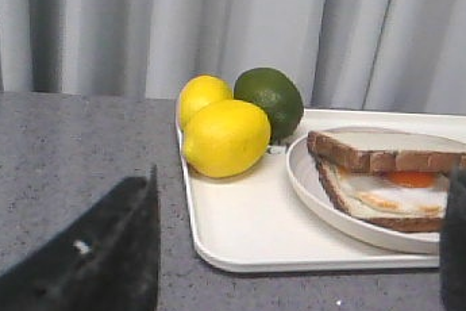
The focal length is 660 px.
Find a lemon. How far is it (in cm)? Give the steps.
Pixel: (226, 137)
Opposite edges: (184, 138), (268, 138)
Size in the image = 268 - 184 = 84 px
Real size ≈ 7.2 cm
Distance from the camera = focal length × real size / size in the image = 660 × 7.2 / 84 = 56.6 cm
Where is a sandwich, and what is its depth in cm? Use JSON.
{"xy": [382, 177], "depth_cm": 54.6}
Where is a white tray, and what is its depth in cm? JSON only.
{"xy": [253, 226], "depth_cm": 50.8}
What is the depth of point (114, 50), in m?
0.732
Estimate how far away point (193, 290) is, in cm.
43.5
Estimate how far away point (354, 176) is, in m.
0.544
